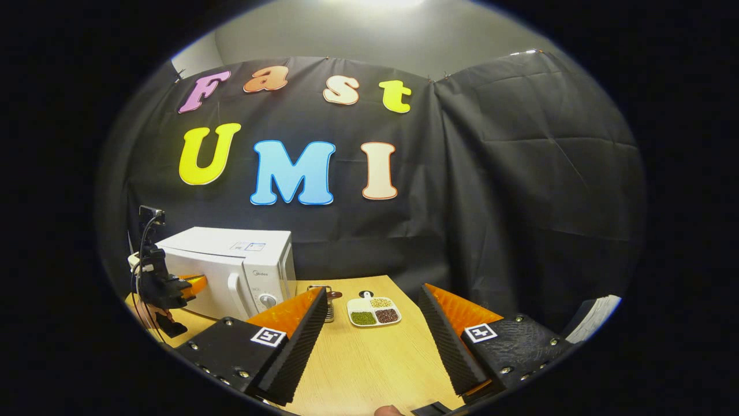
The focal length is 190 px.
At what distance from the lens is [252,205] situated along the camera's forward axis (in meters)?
0.629

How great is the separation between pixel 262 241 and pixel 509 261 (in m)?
0.912

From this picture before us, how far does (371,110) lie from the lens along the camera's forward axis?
31.42 inches

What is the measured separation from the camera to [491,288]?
62.2 centimetres

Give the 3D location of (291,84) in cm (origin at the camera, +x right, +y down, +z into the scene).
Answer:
(-39.6, -72.1, 63.1)

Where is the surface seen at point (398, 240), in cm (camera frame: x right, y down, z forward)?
(12.6, 15.0, 84.7)

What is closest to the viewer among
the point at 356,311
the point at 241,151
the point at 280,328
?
the point at 280,328

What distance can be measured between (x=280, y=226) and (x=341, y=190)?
30.5cm

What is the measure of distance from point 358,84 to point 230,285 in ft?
3.603

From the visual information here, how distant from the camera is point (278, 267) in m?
0.355

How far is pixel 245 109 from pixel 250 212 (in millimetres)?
547

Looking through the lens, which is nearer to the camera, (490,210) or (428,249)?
(490,210)

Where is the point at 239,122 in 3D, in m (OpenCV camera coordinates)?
(-0.587, -0.456, 0.564)

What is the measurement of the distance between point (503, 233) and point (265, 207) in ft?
3.218

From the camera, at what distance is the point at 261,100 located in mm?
588

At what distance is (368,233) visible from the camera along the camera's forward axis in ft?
2.640

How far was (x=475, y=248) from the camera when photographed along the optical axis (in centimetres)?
70.4

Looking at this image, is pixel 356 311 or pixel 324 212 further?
pixel 324 212

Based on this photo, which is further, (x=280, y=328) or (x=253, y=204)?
(x=253, y=204)

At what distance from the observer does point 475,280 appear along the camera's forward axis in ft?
2.230

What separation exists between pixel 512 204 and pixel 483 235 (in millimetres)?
202

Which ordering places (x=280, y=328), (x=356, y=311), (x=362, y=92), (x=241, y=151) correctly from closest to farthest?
(x=280, y=328) → (x=356, y=311) → (x=241, y=151) → (x=362, y=92)

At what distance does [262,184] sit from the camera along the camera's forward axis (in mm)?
643
